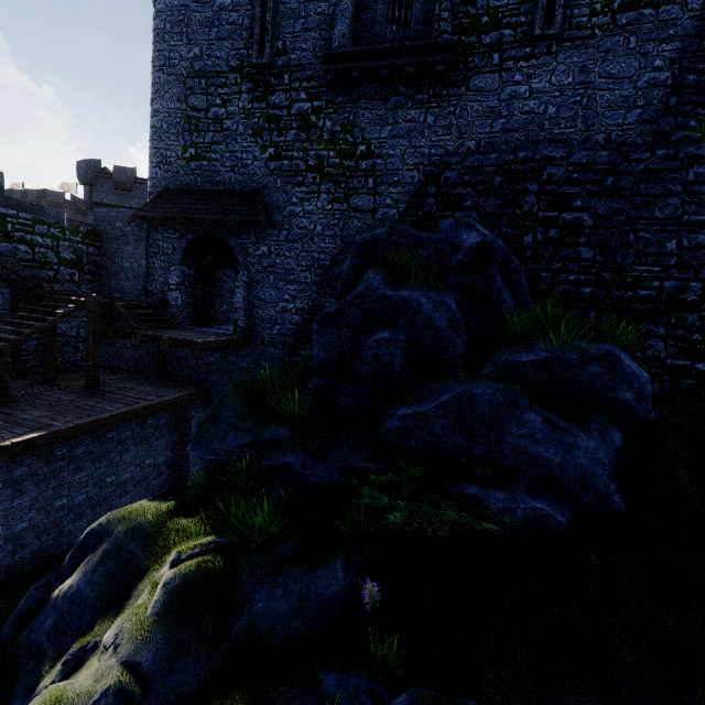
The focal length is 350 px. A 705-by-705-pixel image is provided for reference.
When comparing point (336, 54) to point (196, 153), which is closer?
point (336, 54)

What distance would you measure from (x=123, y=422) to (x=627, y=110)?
17.2 m

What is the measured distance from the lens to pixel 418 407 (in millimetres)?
7215

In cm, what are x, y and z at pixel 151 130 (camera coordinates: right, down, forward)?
(-827, -913, 1449)

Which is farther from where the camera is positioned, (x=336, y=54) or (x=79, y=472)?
(x=336, y=54)

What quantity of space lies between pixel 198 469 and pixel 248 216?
10418 mm

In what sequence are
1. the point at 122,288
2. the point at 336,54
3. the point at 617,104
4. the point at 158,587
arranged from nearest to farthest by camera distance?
the point at 158,587
the point at 617,104
the point at 336,54
the point at 122,288

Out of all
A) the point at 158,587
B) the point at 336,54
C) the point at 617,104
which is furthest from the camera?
the point at 336,54

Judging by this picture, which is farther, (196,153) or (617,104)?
(196,153)

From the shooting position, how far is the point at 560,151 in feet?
33.2

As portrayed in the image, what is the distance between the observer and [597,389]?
23.3ft

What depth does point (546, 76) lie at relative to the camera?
1033cm

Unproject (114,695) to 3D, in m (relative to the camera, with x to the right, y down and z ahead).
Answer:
(-3.39, 4.88, 5.01)

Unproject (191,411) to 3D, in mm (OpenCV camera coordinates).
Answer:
(-6388, 2333, 13953)

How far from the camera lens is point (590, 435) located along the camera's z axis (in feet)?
19.9

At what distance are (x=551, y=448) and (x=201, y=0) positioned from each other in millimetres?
18864

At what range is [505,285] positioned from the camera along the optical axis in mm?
9422

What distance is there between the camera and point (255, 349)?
13.8 m

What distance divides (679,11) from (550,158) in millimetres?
4607

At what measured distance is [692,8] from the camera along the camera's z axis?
9266 mm

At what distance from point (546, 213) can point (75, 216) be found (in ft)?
174

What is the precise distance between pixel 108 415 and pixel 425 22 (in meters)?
15.8

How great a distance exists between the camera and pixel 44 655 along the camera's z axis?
20.8ft
